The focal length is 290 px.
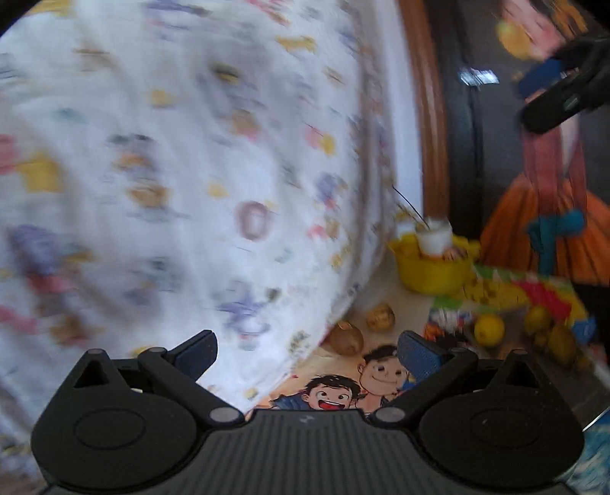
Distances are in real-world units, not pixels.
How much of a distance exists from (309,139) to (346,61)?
17.5cm

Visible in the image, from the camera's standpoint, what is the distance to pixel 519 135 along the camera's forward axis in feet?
2.088

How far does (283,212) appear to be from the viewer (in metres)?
0.274

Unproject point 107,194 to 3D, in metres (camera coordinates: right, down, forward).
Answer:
(-0.131, -0.047, 0.148)

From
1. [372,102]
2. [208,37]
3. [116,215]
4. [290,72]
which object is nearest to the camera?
[116,215]

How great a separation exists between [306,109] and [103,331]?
11.61 inches

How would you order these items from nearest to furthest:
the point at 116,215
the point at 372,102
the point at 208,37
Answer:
the point at 116,215 → the point at 208,37 → the point at 372,102

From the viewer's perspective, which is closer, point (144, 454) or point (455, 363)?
point (144, 454)

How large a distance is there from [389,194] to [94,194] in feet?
1.770

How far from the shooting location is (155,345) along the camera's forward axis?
0.607ft

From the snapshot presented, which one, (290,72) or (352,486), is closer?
(352,486)

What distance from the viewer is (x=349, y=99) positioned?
34.8cm

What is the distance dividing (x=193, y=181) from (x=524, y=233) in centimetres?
97.1

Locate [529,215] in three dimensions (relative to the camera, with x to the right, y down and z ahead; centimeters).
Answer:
(72.6, -16.2, 70.6)

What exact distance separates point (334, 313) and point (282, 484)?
1.267 feet

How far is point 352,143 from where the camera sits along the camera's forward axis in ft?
1.189

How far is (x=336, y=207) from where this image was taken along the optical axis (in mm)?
353

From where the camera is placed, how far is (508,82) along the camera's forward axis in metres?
0.581

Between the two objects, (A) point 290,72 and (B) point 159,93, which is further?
(A) point 290,72

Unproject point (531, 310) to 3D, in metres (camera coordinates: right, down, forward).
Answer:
(0.396, 0.081, 0.382)

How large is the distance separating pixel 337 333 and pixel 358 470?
0.395 m

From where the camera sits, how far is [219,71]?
0.200 metres

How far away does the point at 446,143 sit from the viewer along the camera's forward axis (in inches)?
23.96
